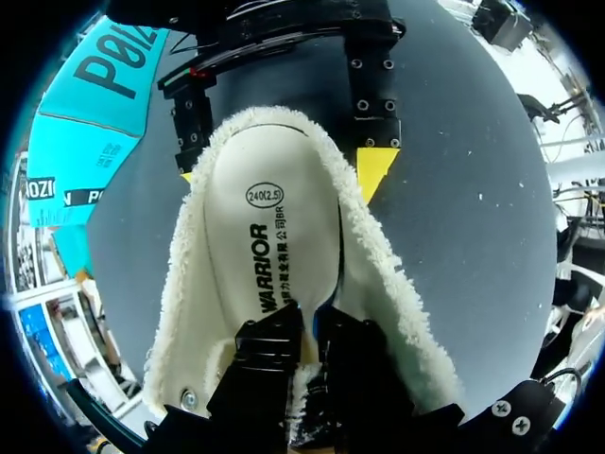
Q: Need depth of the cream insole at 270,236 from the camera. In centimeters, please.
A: Close to 9.4 cm.
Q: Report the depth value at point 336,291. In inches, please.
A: Looks like 3.9 in.
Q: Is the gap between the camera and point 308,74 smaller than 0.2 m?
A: yep
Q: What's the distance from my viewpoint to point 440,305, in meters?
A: Somewhere near 0.101 m.
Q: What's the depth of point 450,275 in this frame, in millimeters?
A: The camera is 99 mm from point 450,275.
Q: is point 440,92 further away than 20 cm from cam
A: nope
